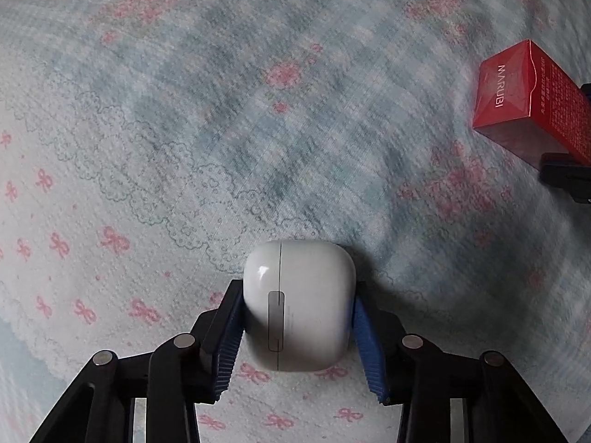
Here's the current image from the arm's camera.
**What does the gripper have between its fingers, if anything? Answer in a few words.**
A white rounded case

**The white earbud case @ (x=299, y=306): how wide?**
1.6 inches

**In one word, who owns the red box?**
I can't tell; a photo doesn't show who owns it.

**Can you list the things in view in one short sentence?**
A white rounded case, a red box, a black object at the right edge, black gripper fingers with blue pads, and a patterned cloth are in view.

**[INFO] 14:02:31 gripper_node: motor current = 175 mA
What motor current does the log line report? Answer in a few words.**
175 mA

